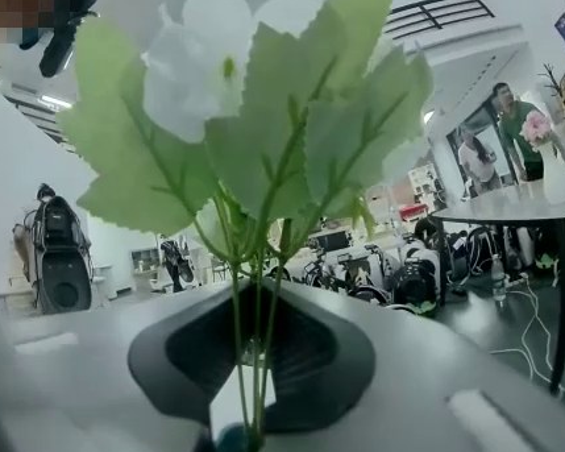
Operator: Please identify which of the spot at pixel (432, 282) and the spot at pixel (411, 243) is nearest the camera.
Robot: The spot at pixel (432, 282)
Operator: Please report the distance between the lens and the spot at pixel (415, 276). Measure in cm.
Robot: 136 cm
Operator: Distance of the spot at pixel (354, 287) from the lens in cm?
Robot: 137 cm
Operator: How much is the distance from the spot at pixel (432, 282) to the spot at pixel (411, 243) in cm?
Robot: 76 cm
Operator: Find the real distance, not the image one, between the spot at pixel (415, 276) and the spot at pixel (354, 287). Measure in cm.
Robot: 47 cm
